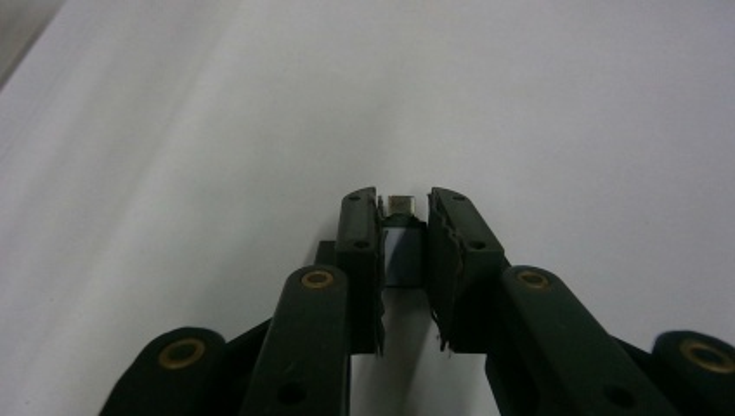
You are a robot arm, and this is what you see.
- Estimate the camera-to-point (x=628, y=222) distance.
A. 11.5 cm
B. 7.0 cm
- A
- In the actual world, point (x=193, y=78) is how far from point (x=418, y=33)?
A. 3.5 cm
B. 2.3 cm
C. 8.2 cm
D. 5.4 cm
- C
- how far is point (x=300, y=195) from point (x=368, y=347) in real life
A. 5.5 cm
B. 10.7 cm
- A
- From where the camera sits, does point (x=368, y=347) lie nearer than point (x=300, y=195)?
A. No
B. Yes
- B
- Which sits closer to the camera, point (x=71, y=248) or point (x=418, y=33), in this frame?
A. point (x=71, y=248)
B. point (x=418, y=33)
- A
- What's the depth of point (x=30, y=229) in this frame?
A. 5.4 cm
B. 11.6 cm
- B
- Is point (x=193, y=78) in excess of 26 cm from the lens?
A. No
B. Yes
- A
